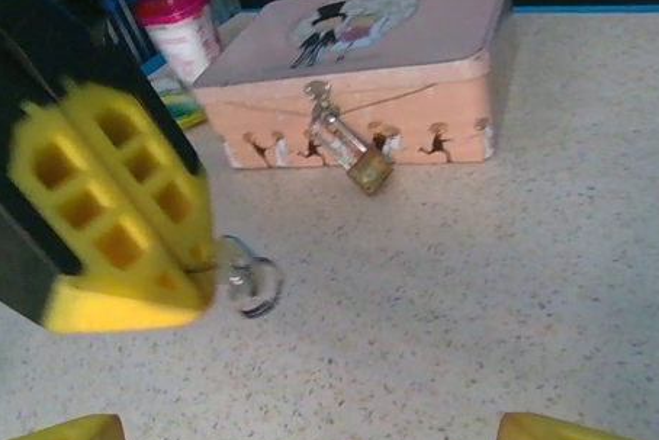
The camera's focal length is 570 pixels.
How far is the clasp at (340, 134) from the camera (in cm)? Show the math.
Physical size ~ 8.2 cm
Edge pixels: (314, 104), (383, 185)
Apparent size = sqrt((383 - 314)**2 + (185 - 104)**2) = 106 px
Depth = focal length * physical size / apparent size = 570 * 8.2 / 106 = 44.1 cm
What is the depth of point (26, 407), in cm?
38.1
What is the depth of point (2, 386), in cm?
40.4
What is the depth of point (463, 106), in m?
0.398
